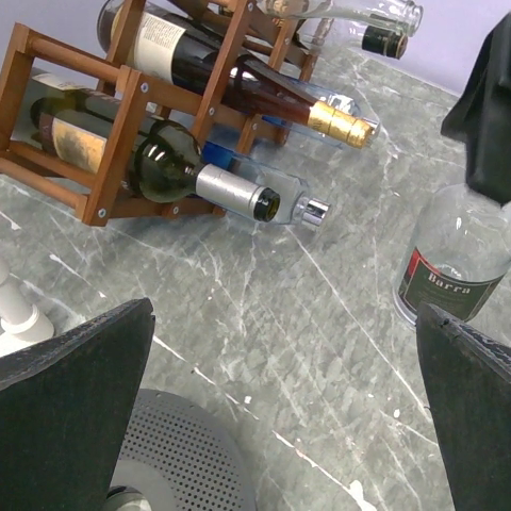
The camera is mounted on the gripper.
Query: To place the dark grey perforated disc @ <178, 441> at the silver cap @ <316, 208>, would a person move it down or up in the picture?
Result: up
Query: Straight-line distance from the fingertips of the gripper to the wine rack @ <260, 32>: at most 1 m? True or false?
Result: True
Query: The wine rack @ <260, 32> stays put; if you carried the dark grey perforated disc @ <178, 441> there, would you move it right or left across the image?
Result: right
Query: Answer right or left: which side of the gripper is the silver cap @ <316, 208> on in the image?
Result: right
